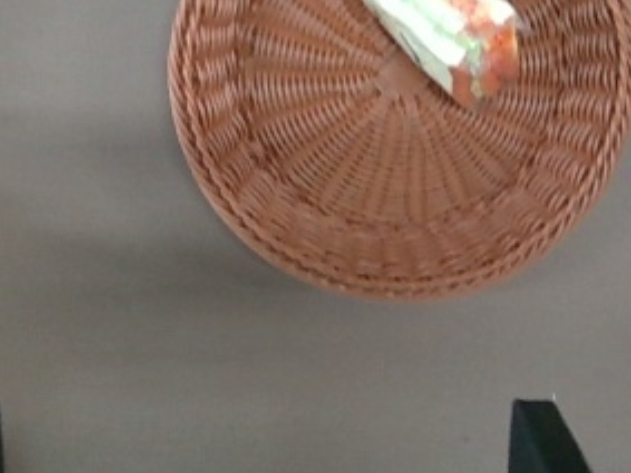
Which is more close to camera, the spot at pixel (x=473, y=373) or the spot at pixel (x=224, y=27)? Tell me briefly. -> Going with the spot at pixel (x=224, y=27).
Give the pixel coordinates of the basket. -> (x=277, y=177)
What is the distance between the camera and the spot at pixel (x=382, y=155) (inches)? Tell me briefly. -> I'd estimate 23.3 in.
